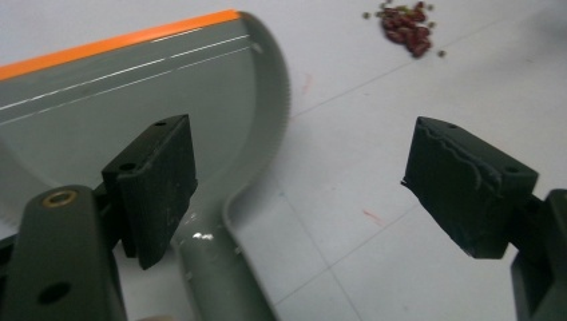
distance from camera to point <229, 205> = 16.6 cm
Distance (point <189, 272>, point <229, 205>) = 4.0 cm
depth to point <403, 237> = 17.5 cm
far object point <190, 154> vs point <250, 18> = point <250, 18>
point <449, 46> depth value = 24.6 cm
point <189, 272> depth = 15.0 cm
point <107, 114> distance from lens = 17.9 cm
